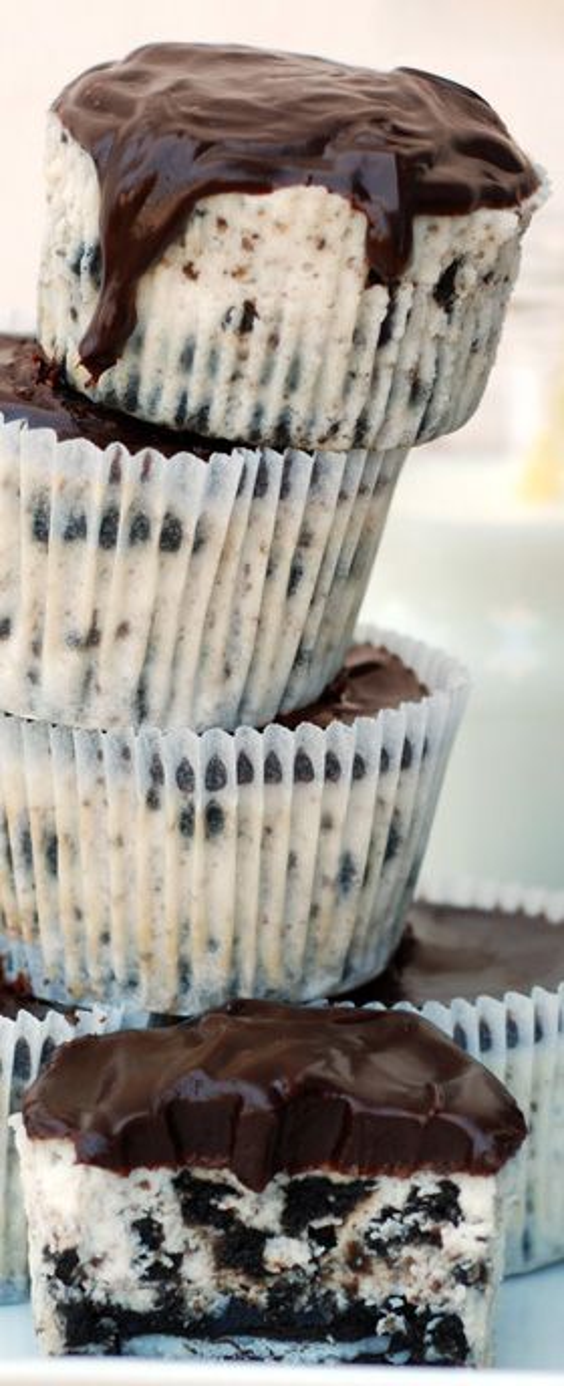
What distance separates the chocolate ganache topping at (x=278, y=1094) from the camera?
41.5 cm
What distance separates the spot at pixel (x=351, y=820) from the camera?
47.5 cm
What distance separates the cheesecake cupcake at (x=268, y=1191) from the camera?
41.8 cm
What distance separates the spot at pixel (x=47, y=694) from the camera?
45.8 cm
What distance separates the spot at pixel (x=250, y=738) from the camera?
46.0 cm
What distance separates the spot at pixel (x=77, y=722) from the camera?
46.0 cm
